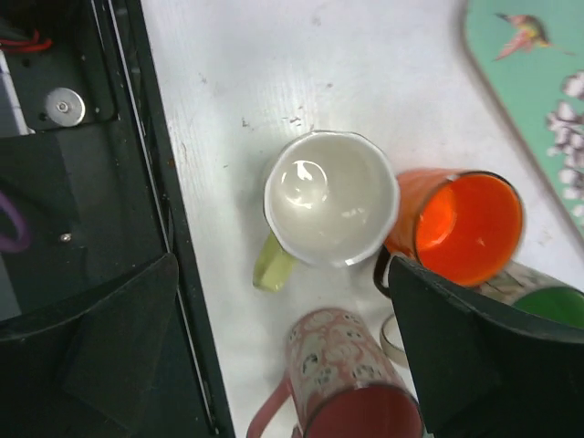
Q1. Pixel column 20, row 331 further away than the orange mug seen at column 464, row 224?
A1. No.

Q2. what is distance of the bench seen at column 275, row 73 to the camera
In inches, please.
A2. About 11.9 inches.

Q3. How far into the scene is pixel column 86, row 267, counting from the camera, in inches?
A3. About 12.4 inches.

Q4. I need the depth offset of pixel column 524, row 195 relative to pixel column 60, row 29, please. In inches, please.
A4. About 3.2 inches.

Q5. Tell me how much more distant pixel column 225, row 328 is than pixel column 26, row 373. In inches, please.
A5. About 11.0 inches.

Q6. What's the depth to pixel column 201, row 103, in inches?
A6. About 11.8 inches.

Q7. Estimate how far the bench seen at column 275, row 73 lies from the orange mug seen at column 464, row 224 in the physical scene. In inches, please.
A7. About 8.4 inches.

